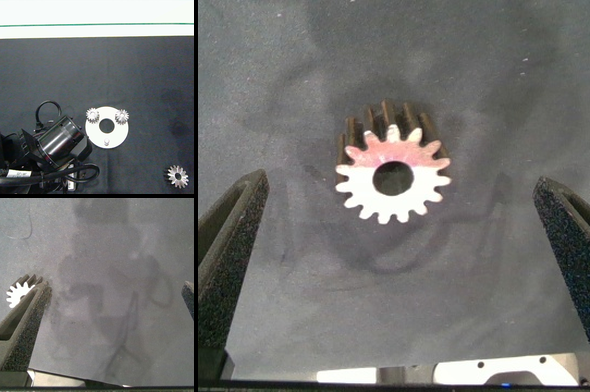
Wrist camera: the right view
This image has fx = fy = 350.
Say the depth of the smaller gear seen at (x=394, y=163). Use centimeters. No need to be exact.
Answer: Approx. 13 cm
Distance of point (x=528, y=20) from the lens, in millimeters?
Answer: Approx. 124 mm
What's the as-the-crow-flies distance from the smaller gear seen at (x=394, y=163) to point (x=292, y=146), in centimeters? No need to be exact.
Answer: Approx. 4 cm
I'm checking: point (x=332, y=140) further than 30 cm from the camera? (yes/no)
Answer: No
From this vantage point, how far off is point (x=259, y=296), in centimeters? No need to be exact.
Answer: Approx. 19 cm
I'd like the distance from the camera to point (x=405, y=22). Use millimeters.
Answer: Approx. 119 mm
